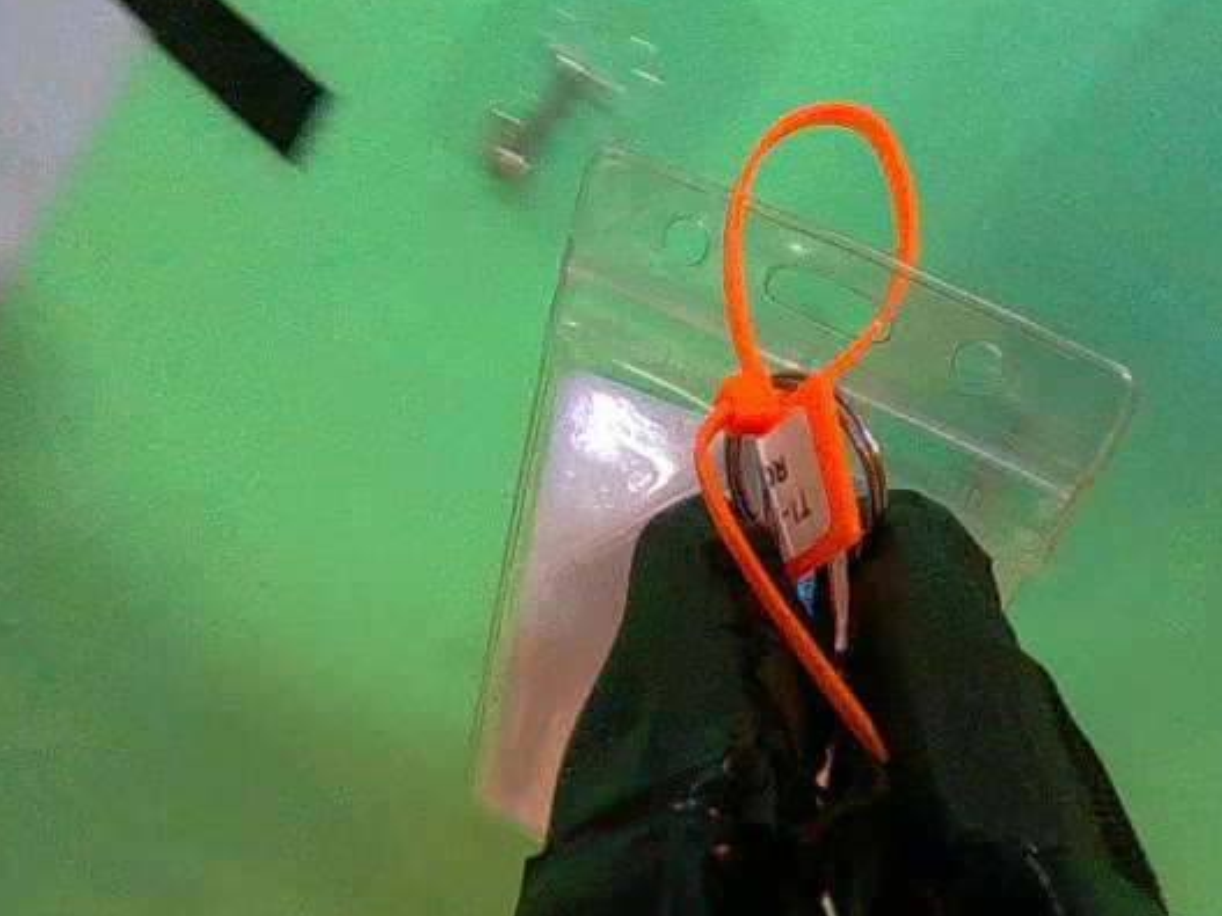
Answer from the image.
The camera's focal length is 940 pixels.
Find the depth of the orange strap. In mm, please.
85 mm.
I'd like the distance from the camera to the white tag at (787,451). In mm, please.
82 mm.
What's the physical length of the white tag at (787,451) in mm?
11 mm.
